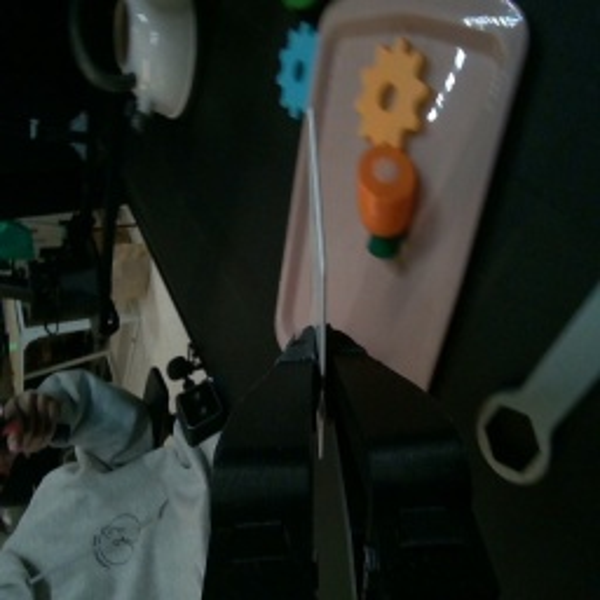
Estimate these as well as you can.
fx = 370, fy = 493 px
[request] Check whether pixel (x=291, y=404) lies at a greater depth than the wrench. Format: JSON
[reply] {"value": false}
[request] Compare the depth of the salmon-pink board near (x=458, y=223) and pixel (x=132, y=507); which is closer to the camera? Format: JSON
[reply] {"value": "salmon-pink board near (x=458, y=223)"}
